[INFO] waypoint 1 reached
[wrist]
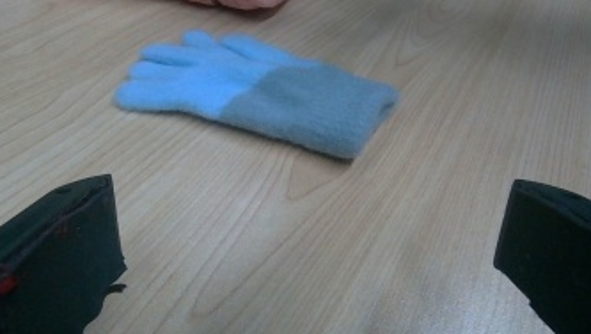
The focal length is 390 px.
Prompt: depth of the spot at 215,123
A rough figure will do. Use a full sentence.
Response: In this image, the depth of the spot at 215,123 is roughly 185 mm.

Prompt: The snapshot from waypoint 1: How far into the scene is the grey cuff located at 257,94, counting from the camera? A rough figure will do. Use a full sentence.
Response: From where the picture was taken, the grey cuff located at 257,94 is about 183 mm away.

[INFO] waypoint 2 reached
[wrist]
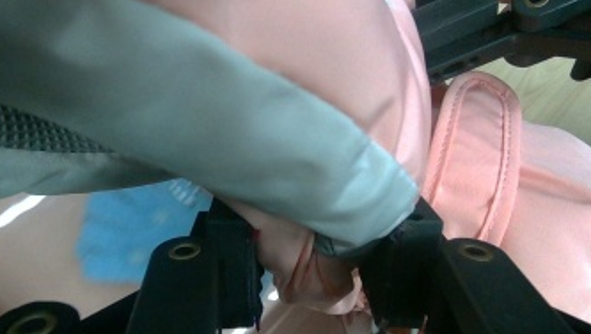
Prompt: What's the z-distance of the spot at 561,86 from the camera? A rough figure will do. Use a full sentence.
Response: The camera is separated from the spot at 561,86 by 431 mm.

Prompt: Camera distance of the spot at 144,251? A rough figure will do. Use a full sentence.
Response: The spot at 144,251 sits 246 mm from the camera.

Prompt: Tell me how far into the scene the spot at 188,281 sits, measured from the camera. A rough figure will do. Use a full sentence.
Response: The distance between the camera and the spot at 188,281 comes out to 65 mm.

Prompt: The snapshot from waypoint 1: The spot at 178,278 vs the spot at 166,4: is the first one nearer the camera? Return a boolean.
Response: true

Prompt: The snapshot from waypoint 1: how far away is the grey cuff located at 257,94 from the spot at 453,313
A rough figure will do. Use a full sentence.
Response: The segment joining the spot at 453,313 and the grey cuff located at 257,94 has a length of 121 mm.

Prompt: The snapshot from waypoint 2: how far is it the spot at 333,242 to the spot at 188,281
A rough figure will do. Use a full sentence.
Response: The spot at 333,242 and the spot at 188,281 are 32 mm apart.

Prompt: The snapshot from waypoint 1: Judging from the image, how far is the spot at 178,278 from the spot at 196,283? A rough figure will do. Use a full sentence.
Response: The actual distance between the spot at 178,278 and the spot at 196,283 is close to 6 mm.

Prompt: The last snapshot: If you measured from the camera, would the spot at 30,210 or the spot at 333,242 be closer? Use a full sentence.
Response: Looking at the spot at 30,210 and the spot at 333,242, what sits nearer the lens is the spot at 333,242.

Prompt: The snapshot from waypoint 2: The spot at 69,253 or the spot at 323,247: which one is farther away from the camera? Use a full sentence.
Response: As for the spot at 69,253 and the spot at 323,247, the farther away is the spot at 69,253.

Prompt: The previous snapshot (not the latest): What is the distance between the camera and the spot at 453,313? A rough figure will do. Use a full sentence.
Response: The range from the camera to the spot at 453,313 is 130 mm.

